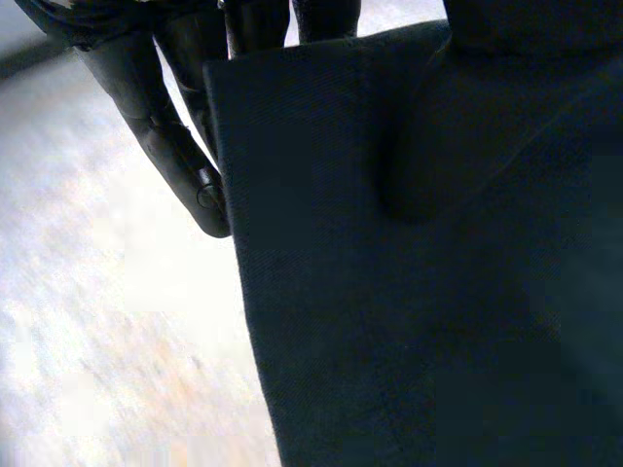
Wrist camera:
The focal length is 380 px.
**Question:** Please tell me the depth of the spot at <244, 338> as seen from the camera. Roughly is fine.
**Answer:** 64 cm.

